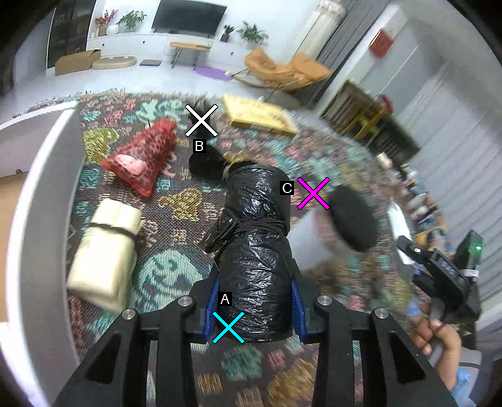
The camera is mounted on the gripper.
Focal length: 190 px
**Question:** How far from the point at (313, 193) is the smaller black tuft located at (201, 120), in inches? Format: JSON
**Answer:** {"answer_in": 10.1}

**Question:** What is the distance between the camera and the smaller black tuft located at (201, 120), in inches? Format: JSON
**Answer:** {"answer_in": 11.7}

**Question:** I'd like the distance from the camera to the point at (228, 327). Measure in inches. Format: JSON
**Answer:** {"answer_in": 3.1}

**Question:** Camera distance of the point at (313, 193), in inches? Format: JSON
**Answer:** {"answer_in": 14.7}

